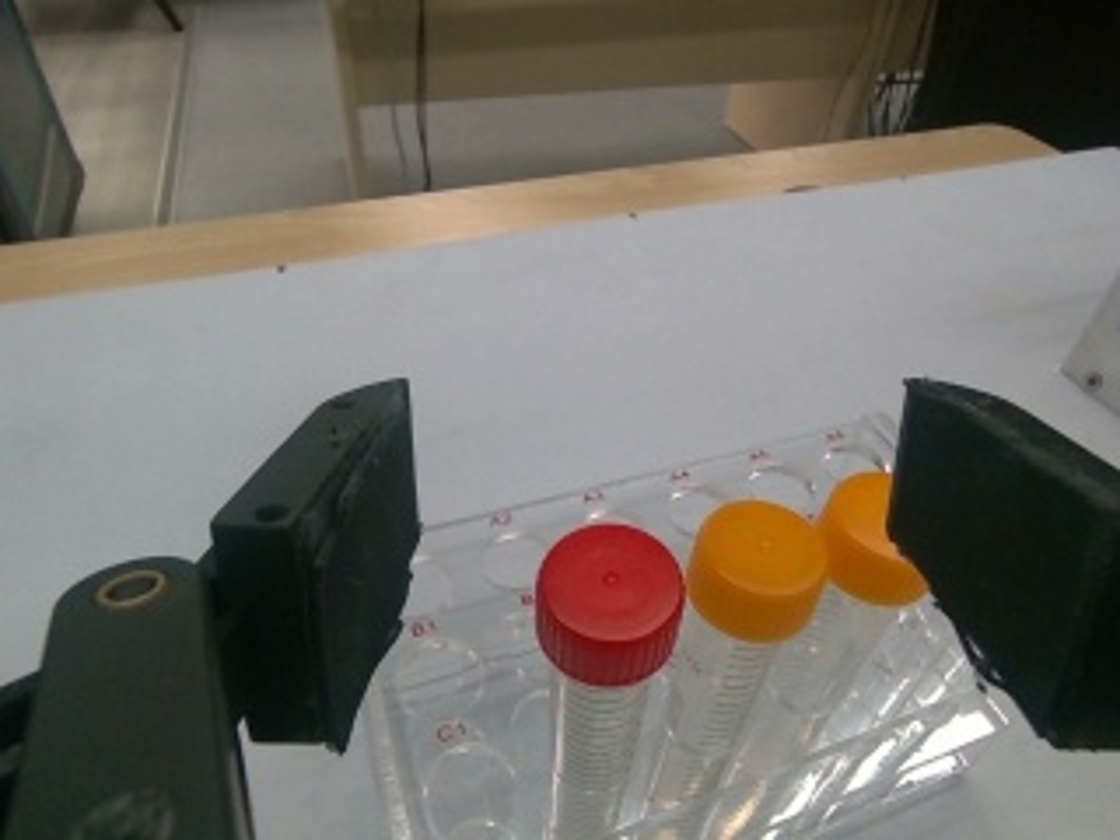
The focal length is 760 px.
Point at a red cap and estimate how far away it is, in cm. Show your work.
Position in the image: (610, 589)
Edges: (610, 526), (610, 684)
Apparent span = 684 - 526 = 158 px
Real span ≈ 2.1 cm
Depth = focal length × real span / apparent span = 760 × 2.1 / 158 = 10.1 cm
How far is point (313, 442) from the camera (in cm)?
8.1
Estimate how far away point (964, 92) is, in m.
1.350
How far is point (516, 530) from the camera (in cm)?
18.3
